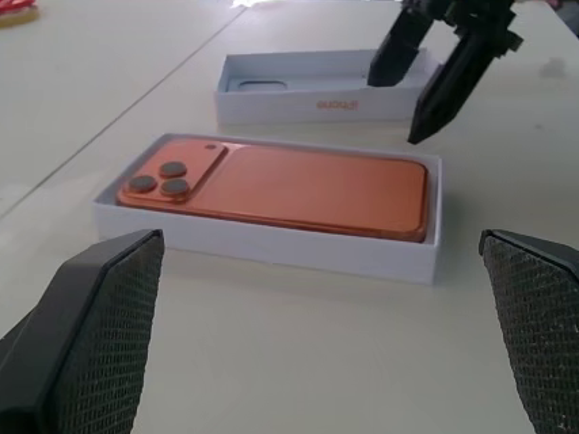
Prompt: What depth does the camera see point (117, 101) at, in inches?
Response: about 17.8 in

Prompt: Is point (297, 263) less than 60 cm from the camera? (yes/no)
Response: yes

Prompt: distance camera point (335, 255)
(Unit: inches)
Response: about 10.0 in

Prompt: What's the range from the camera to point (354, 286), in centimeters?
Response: about 25.0 cm

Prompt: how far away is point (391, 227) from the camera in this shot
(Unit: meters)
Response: about 0.249 m

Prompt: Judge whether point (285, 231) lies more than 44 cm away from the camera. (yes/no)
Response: no

